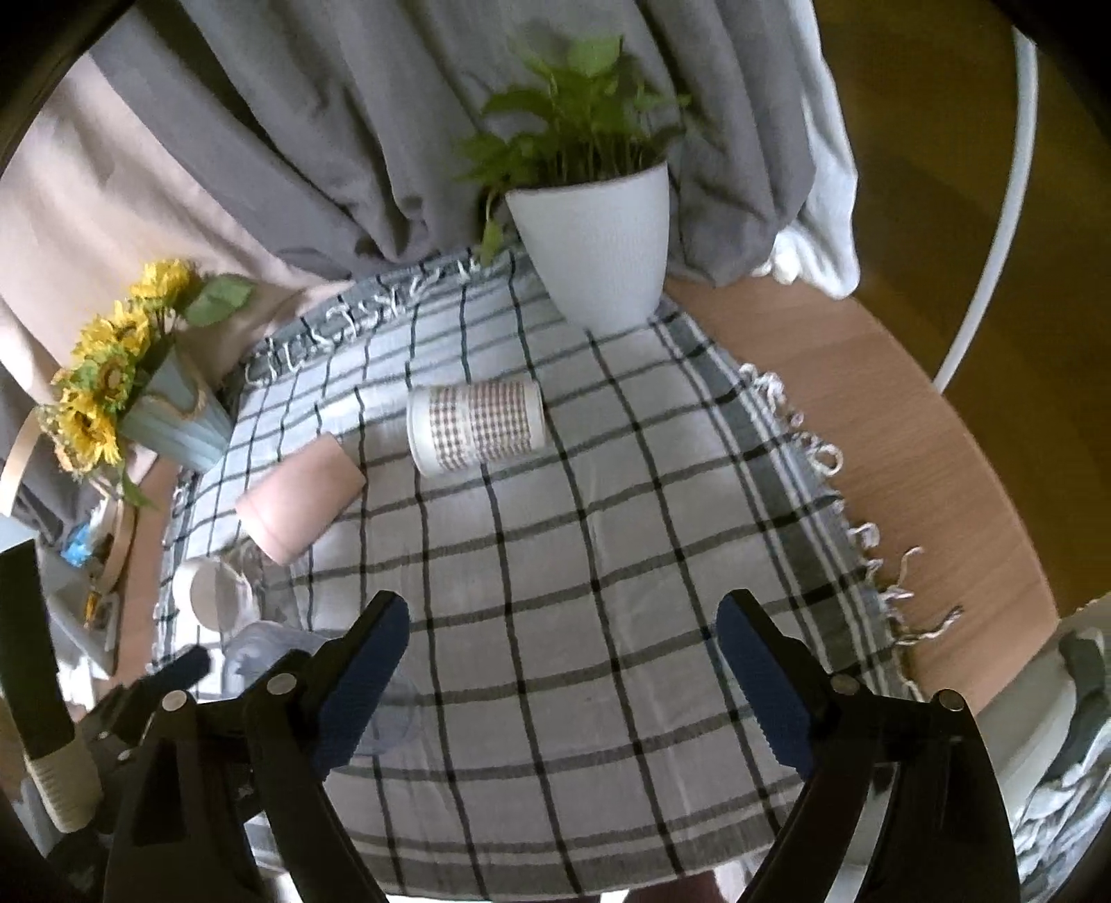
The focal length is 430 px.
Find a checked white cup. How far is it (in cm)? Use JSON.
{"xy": [476, 428], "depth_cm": 29.1}
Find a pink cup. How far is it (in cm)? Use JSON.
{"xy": [299, 497], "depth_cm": 29.4}
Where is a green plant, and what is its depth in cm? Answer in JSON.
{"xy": [588, 114], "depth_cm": 20.7}
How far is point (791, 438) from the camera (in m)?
0.282
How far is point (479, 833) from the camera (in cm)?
19.0
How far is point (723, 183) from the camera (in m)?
0.313
